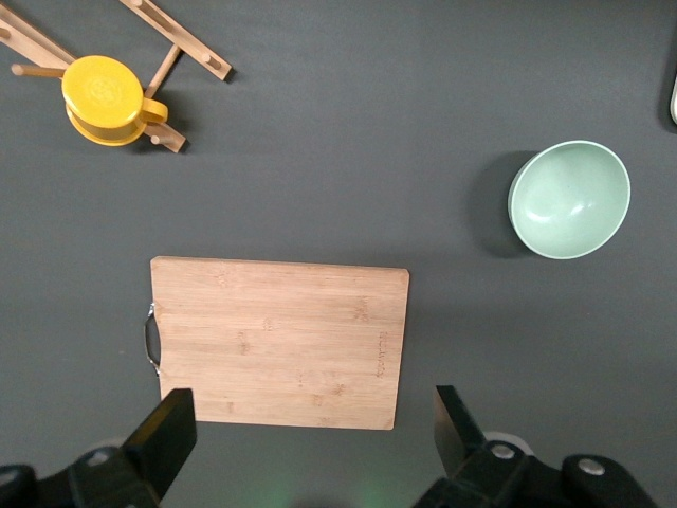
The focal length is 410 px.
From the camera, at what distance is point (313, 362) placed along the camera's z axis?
55.6 centimetres

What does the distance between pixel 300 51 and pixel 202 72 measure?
11.7 centimetres

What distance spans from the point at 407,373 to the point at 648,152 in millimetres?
412

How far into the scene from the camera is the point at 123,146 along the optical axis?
0.493 m

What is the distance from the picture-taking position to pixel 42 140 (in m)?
0.491

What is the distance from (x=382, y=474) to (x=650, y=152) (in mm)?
568

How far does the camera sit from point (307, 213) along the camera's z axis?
51.5 centimetres

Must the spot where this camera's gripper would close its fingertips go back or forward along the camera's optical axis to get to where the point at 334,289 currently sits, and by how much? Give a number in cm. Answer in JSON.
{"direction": "forward", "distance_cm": 36.4}

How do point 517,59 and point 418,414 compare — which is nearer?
point 517,59

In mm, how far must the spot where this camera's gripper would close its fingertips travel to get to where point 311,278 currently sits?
363

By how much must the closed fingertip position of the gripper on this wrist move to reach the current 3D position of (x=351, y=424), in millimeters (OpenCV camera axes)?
(25, 175, 419)

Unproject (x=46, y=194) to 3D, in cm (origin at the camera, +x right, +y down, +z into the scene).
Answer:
(-36.9, -8.0, 50.7)

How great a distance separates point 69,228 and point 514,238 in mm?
570

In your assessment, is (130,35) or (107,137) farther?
(130,35)

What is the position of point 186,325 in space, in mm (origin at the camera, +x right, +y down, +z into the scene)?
(-205, 89, 542)

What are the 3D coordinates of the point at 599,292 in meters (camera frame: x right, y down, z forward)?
(0.344, 0.046, 0.544)

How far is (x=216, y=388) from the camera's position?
1.862ft

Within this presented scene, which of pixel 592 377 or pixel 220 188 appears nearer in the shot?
pixel 220 188

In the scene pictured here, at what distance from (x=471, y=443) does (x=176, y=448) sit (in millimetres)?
93

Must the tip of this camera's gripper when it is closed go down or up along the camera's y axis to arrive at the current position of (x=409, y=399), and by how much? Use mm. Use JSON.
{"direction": "down", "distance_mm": 139}

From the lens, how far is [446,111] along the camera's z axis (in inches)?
19.06

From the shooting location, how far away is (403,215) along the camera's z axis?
1.694 feet

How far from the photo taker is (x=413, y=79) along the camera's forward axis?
475mm

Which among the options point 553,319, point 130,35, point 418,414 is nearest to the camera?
point 130,35

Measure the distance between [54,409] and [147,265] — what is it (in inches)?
10.64

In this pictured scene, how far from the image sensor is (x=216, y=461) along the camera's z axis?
0.611 metres

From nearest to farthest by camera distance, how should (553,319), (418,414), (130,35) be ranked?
(130,35), (553,319), (418,414)
